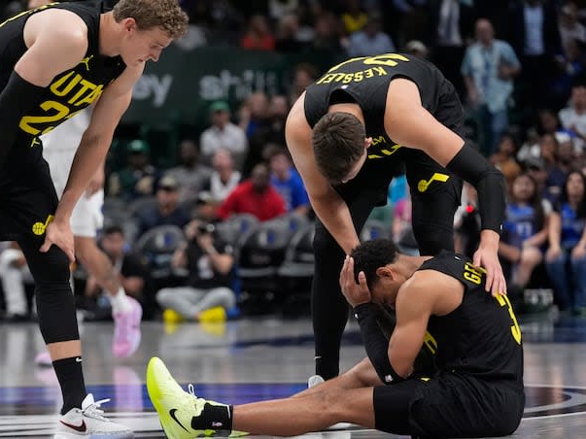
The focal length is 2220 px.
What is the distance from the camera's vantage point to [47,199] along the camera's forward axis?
8843 millimetres

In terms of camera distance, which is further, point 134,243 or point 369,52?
point 369,52

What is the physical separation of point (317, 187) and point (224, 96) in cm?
1722

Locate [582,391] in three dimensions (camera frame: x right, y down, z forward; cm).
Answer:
(135, 80, 1033)

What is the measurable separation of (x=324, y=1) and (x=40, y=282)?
20268 mm

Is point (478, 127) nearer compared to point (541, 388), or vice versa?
point (541, 388)

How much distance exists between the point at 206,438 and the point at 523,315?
1102cm

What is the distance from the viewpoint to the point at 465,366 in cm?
797

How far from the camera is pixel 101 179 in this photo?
14.3 m

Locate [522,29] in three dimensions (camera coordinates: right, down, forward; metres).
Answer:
(2.72, -2.25, 26.36)

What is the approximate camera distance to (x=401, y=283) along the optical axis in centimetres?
802

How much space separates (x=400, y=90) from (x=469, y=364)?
1.12 m

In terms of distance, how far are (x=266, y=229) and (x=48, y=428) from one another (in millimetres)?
12585

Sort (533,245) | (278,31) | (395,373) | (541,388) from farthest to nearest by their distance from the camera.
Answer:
(278,31) → (533,245) → (541,388) → (395,373)

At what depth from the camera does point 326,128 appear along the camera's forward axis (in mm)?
7928

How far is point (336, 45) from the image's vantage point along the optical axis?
1081 inches

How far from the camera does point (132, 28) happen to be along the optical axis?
26.5 feet

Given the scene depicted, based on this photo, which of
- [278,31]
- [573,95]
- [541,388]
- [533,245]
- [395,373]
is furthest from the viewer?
[278,31]

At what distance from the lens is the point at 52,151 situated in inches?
535

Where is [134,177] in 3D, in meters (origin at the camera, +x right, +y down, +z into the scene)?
(-1.75, -0.47, 24.51)

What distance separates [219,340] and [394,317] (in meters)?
8.50

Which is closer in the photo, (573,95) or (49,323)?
(49,323)

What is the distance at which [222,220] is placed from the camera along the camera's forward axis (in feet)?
74.8
